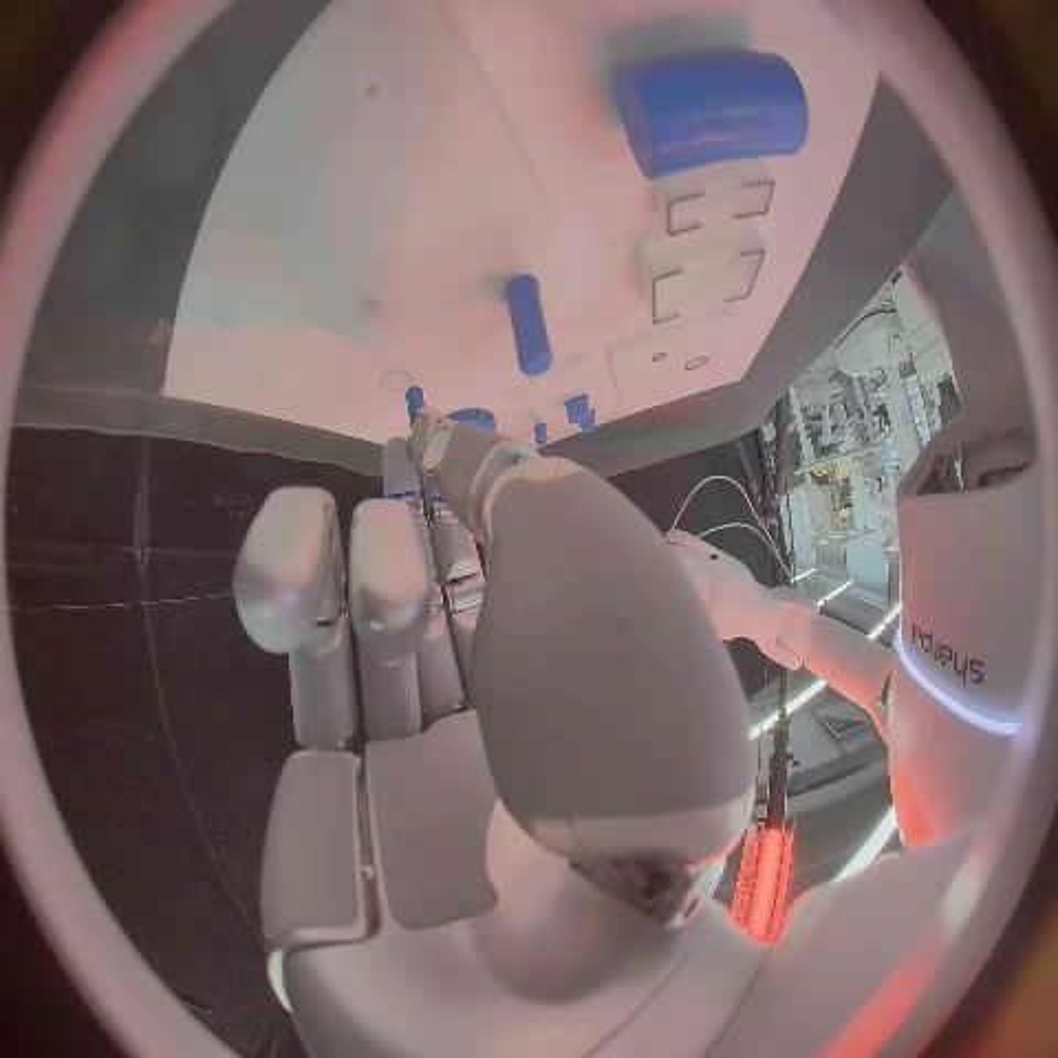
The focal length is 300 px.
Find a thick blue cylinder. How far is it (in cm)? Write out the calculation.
Pixel: (523, 296)
Edges: (519, 276), (537, 373)
Apparent size = sqrt((537 - 519)**2 + (373 - 276)**2) = 99 px
True size ~ 4.5 cm
Depth = focal length * true size / apparent size = 300 * 4.5 / 99 = 13.6 cm
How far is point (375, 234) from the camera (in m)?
0.093
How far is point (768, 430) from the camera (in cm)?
62.6
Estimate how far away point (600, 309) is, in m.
0.170
